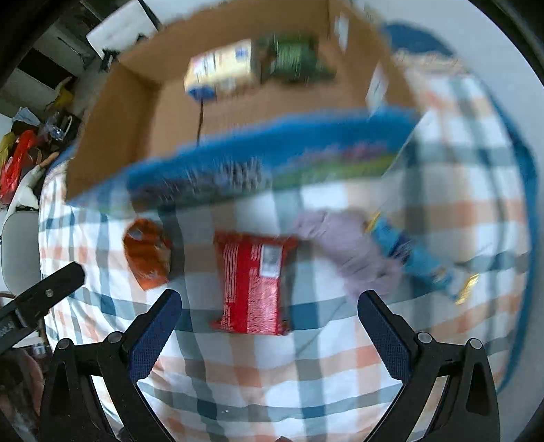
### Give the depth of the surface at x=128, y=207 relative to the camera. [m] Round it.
0.21

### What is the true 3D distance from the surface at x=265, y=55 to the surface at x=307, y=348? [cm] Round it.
38

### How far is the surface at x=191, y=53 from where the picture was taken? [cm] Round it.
24

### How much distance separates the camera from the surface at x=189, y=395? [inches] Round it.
8

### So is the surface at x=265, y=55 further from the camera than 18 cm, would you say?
Yes.

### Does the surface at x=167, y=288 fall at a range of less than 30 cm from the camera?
Yes.

